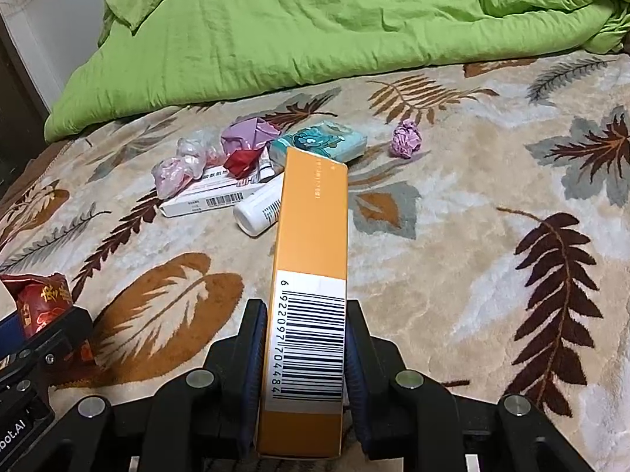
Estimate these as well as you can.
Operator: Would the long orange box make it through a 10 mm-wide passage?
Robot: No
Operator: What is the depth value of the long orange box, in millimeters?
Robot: About 111 mm
